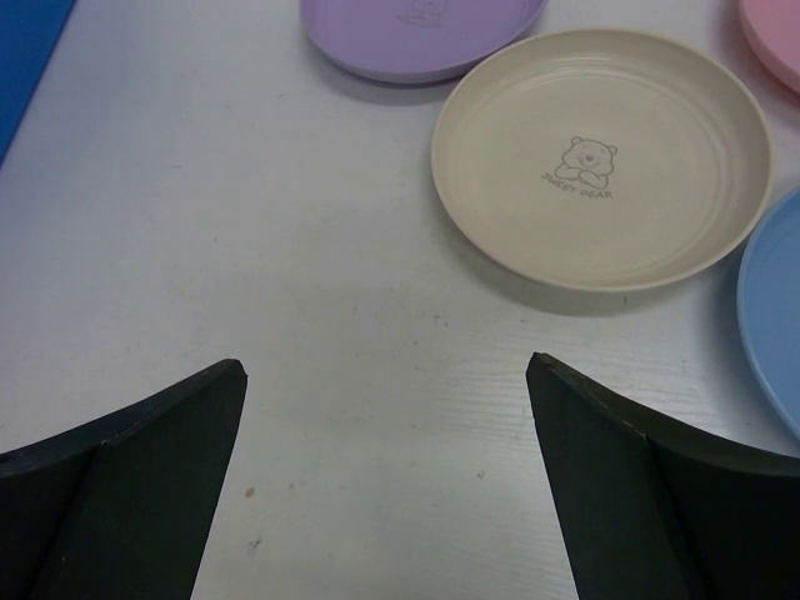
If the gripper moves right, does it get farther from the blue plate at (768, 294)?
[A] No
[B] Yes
A
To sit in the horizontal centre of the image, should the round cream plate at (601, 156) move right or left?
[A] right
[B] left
B
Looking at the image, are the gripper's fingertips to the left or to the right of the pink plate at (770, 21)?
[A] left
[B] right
A
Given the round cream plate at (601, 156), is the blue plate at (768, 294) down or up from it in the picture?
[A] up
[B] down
B
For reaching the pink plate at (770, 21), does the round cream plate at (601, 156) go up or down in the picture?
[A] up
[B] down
A
